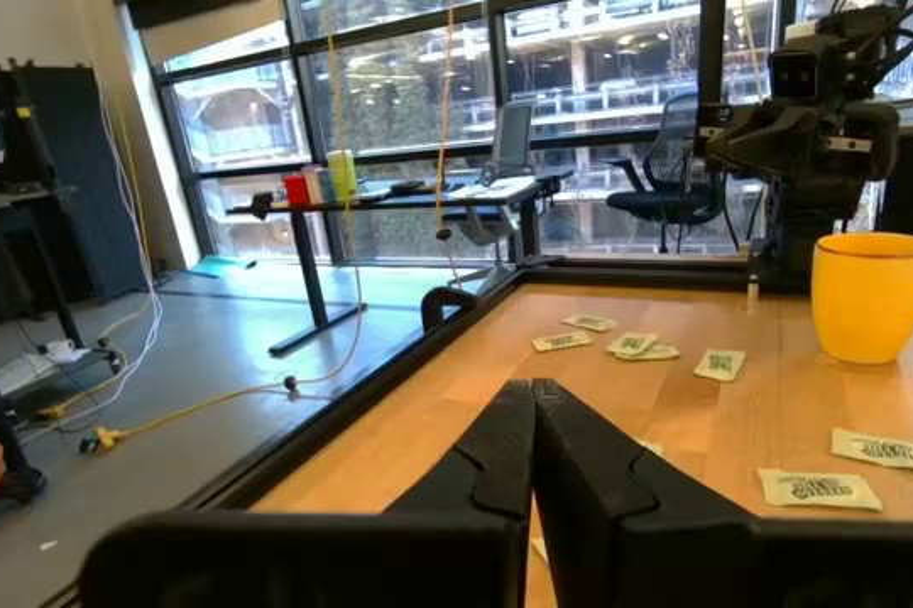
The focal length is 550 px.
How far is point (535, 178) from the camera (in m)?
2.354
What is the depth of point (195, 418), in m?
2.453
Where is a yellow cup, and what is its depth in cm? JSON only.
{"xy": [874, 267], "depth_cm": 44.9}
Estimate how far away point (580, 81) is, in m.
3.053
